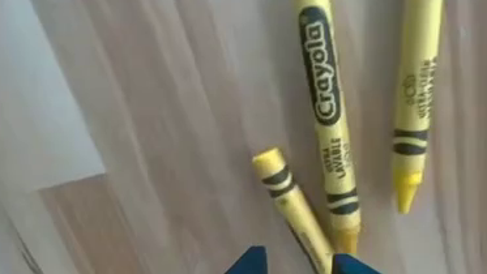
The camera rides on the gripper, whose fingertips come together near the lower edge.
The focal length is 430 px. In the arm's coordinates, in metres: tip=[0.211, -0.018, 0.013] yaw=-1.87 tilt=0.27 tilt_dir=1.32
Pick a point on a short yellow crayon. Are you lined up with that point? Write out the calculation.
Short yellow crayon: at (287, 202)
Where the gripper would land: (324, 228)
Offset right in the picture ≈ -0.011 m
Offset up in the picture ≈ 0.008 m
Picture right, in the arm's axes = (cos(yaw), sin(yaw)) = (cos(-1.87), sin(-1.87)) = (-0.295, -0.956)
Picture up, in the arm's axes = (-sin(yaw), cos(yaw)) = (0.956, -0.295)
Move = offset right · picture right + offset up · picture up = -0.011 · (-0.295, -0.956) + 0.008 · (0.956, -0.295) = (0.011, 0.008) m
New position = tip + move = (0.211, -0.018) + (0.011, 0.008) = (0.222, -0.010) m
Length of the move = √(0.011² + 0.008²) = 0.014 m
Lined up (within 0.02 m)? 0.014 < 0.02, so yes
